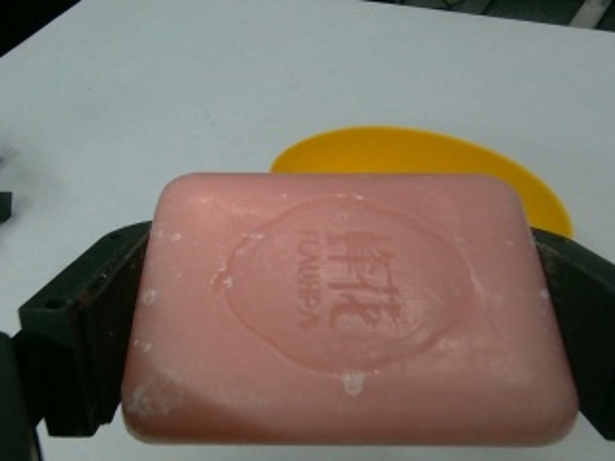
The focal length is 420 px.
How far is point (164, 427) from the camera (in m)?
0.065
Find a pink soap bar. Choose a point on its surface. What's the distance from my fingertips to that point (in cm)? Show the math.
Where the fingertips would meet: at (328, 254), depth ≈ 11.2 cm
Pink soap bar: at (344, 321), depth ≈ 7.0 cm
Ahead = object depth - fingertip depth = 7.0 - 11.2 = -4.2 cm
Right of the fingertips ≈ 0.0 cm
Down from the fingertips ≈ 0.9 cm
Total distance = √(ahead² + right² + down²) = √((-4.2)² + 0.0² + 0.9²) = 4.3 cm
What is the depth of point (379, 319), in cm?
7.0
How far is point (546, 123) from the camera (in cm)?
25.3
